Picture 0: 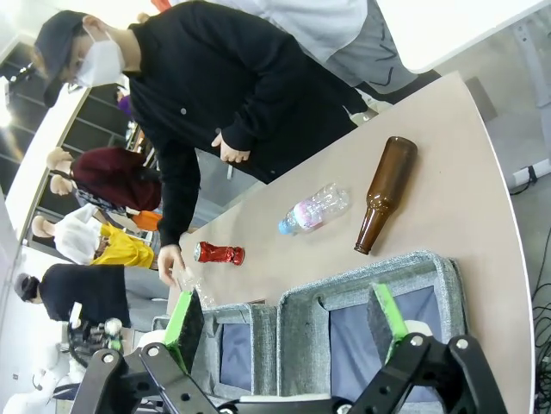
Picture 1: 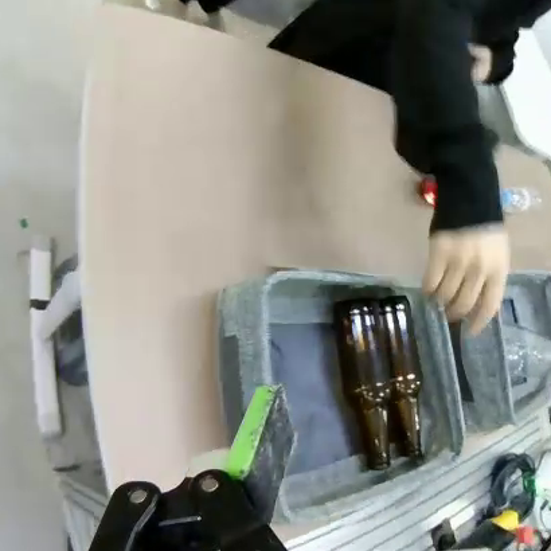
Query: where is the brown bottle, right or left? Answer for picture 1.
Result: Right.
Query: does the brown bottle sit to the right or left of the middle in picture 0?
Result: Right.
